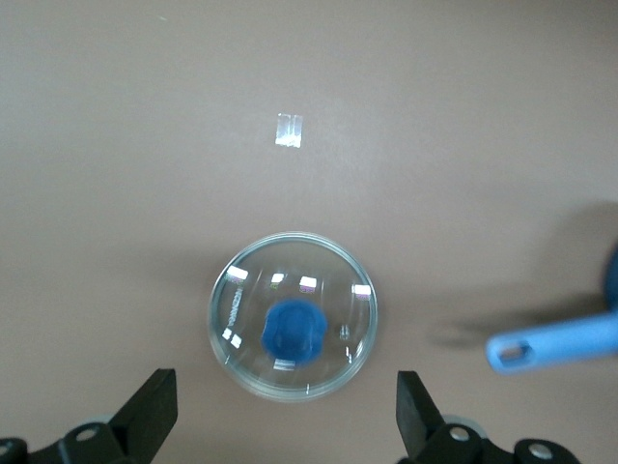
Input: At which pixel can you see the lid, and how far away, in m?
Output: (241,329), 0.384 metres
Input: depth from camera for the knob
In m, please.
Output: 0.332
